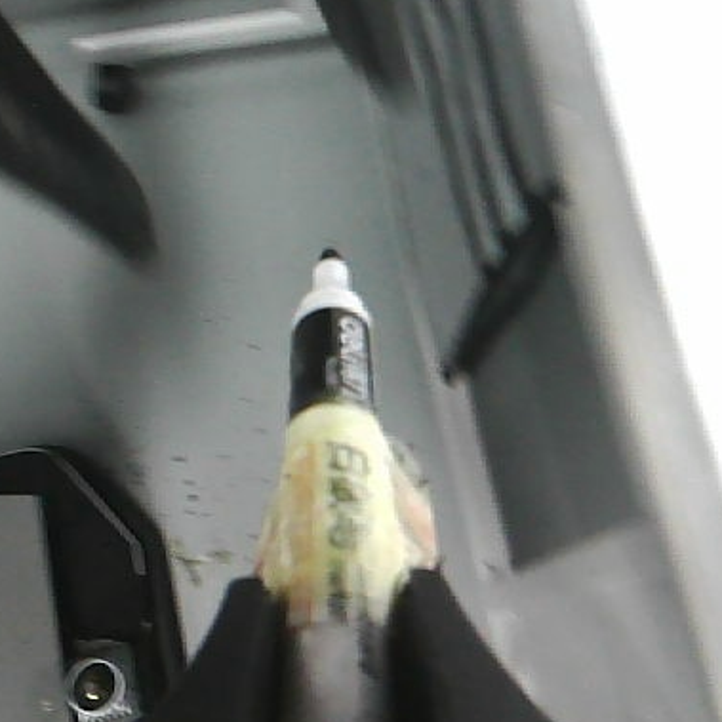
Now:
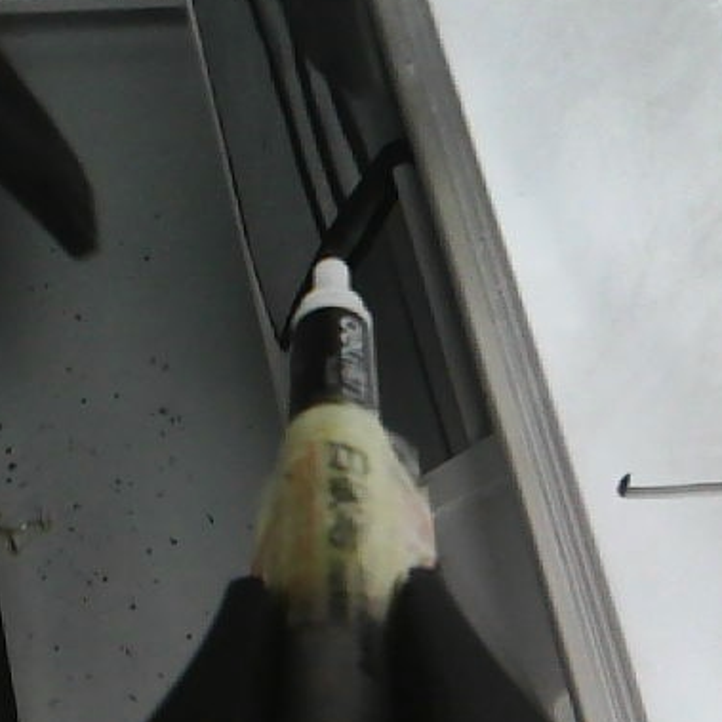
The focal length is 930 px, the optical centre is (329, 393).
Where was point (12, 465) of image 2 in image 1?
[193, 497]
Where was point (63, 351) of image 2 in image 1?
[238, 382]
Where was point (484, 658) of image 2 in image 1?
on the gripper
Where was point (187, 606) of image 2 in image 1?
hidden
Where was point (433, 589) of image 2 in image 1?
on the gripper
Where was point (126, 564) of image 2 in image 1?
hidden
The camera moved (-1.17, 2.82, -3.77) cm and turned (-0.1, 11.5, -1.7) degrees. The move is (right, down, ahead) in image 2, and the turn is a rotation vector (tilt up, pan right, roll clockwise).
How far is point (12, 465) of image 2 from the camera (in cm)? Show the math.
In image 1: (193, 497)
Lens distortion: small
Corrected for the turn = (193, 497) rotated by (0.1, -11.5, 1.7) degrees = (-9, 494)
Disparity in y = 494 - 465 = 29 px
Pixels from centre = 494 - 393 = 101 px
Depth = (focal length · move down - pixels from centre · move ahead) / disparity = (930 · 2.82 - 101 · (-3.77)) / 29 = (2622.6 - (-380.77)) / 29 = 3003.37 / 29 = 103.6 cm
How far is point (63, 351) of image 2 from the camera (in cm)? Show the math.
In image 1: (238, 382)
Lens distortion: small
Corrected for the turn = (238, 382) rotated by (0.1, -11.5, 1.7) degrees = (44, 374)
Disparity in y = 374 - 351 = 23 px
Pixels from centre = 374 - 393 = -19 px
Depth = (focal length · move down - pixels from centre · move ahead) / disparity = (930 · 2.82 - (-19) · (-3.77)) / 23 = (2622.6 - 71.63) / 23 = 2550.97 / 23 = 110.9 cm
